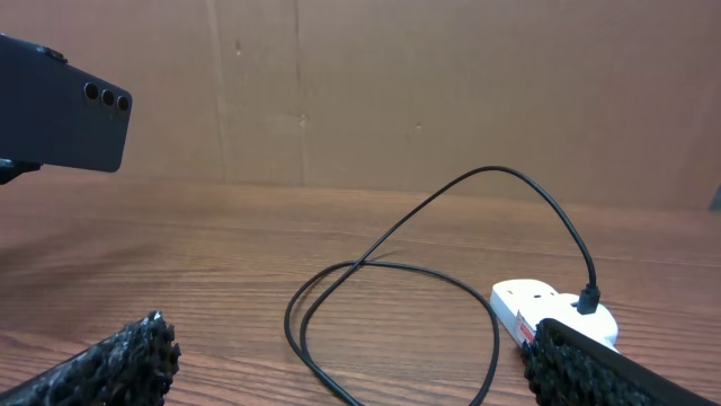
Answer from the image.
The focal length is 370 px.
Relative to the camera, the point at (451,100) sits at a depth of 0.562 m.
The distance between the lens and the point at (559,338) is 0.083 m.
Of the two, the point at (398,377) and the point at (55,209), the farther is the point at (55,209).
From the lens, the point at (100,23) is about 0.588 m away.
